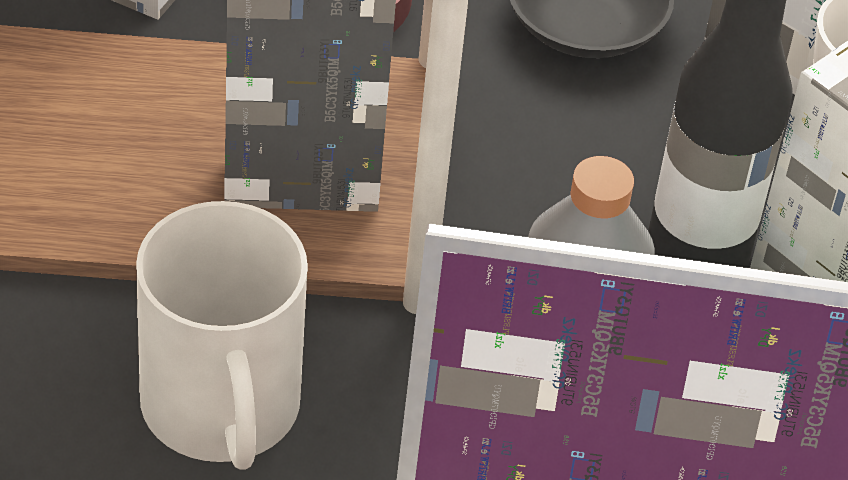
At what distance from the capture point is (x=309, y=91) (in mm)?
1319

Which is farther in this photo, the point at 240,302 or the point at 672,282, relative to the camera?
the point at 240,302

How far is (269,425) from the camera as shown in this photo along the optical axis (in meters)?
1.28

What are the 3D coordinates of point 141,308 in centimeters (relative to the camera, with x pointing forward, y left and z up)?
(123.3, 14.2, -3.4)

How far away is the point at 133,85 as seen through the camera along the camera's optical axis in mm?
1447

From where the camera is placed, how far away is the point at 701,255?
4.470ft

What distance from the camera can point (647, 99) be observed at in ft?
4.88

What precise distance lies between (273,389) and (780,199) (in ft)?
1.00

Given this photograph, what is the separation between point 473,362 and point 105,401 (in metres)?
0.25

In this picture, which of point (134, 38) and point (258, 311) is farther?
point (134, 38)

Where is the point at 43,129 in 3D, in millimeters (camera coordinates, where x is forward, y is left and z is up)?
(1418, 220, 64)

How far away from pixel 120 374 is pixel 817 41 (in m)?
0.44

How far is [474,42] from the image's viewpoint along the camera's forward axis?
1510 mm

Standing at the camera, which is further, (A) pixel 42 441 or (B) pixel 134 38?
(B) pixel 134 38

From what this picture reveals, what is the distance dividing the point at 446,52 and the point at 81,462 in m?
0.29

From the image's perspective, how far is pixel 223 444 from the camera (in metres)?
1.28

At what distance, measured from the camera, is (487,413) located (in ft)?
3.85
